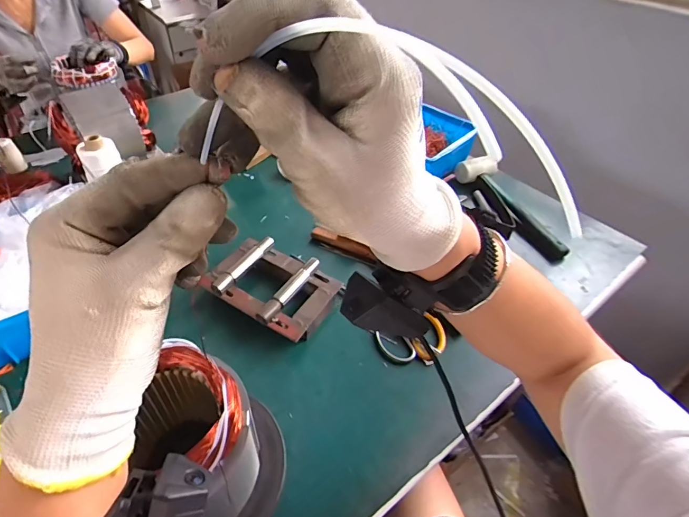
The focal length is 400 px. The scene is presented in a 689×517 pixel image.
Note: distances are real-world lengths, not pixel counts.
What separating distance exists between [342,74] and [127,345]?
5.50 inches

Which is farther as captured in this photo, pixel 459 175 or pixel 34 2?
pixel 34 2

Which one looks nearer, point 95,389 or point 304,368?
point 95,389

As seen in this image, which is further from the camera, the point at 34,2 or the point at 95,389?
the point at 34,2

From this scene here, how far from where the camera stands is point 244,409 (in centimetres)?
37.7

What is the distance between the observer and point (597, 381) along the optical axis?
29.9 cm

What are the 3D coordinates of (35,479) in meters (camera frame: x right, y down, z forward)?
(-0.133, 0.095, 0.163)

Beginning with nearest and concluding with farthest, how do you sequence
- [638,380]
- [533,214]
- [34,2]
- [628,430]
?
[628,430], [638,380], [533,214], [34,2]

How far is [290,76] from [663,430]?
0.300 meters

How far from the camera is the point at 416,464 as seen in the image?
0.496 meters

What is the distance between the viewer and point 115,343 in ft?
0.530

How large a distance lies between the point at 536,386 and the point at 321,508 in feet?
0.926

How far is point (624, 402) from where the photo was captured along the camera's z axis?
0.932ft

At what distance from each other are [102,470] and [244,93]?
186 mm

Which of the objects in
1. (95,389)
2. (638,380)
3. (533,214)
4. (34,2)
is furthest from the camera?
(34,2)

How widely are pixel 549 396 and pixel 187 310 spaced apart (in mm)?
505

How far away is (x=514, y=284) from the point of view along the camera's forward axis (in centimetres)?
27.7

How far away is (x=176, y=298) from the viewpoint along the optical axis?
636mm

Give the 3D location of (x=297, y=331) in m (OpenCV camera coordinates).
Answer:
(-0.070, 0.105, 0.580)

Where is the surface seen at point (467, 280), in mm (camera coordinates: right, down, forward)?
(71, 13, 242)

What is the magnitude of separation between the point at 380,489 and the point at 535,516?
3.155 feet

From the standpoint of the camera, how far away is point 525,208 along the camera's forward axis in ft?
2.809

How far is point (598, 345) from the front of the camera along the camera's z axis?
32.2 centimetres
